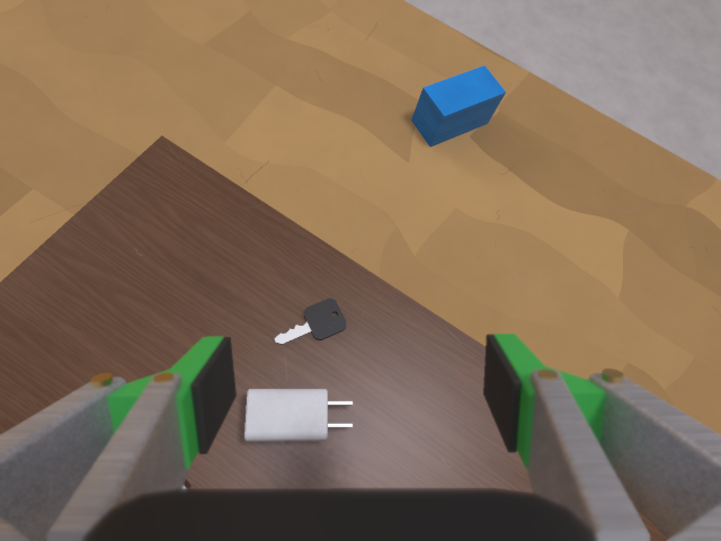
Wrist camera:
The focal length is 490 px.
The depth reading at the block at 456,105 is 0.370m.
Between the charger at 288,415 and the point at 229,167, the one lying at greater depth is the point at 229,167.
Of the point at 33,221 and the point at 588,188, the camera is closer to the point at 33,221.
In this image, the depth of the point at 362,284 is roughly 0.341m.
